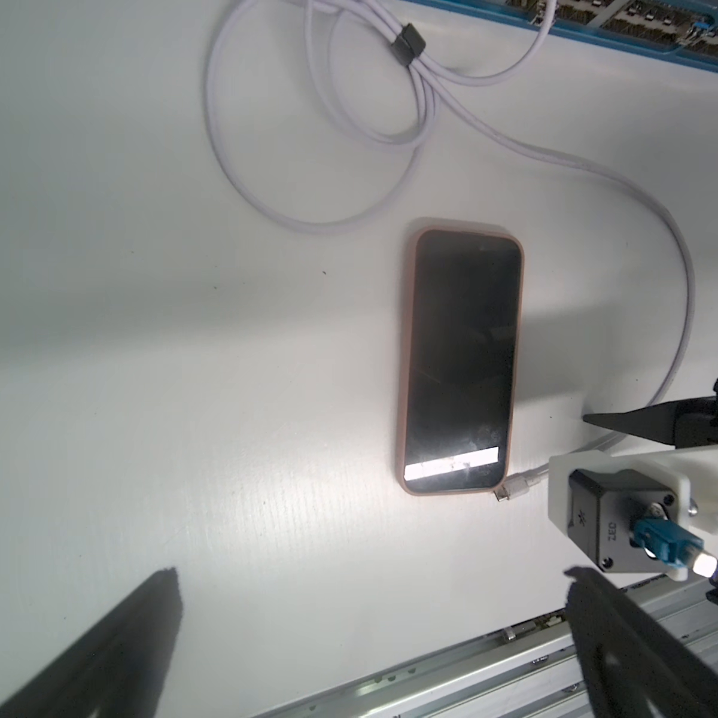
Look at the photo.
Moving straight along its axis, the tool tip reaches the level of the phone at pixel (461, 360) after 6.0 in.
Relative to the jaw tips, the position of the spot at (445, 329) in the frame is higher.
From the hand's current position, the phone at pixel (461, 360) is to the right.
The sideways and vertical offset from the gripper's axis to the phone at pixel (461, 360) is 2.1 in right and 0.9 in down.
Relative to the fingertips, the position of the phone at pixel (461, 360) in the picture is higher.
